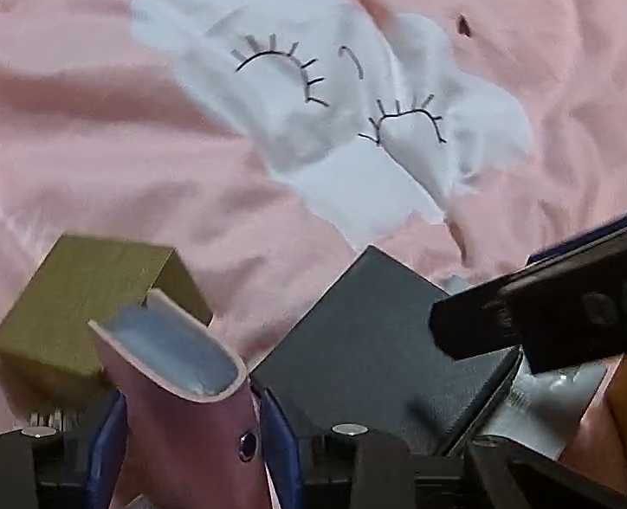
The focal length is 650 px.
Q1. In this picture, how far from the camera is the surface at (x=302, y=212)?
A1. about 30.3 centimeters

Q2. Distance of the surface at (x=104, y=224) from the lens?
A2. about 27.6 centimeters

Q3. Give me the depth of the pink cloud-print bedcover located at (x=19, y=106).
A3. about 29.9 centimeters

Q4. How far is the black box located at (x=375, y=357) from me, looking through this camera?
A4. about 21.2 centimeters

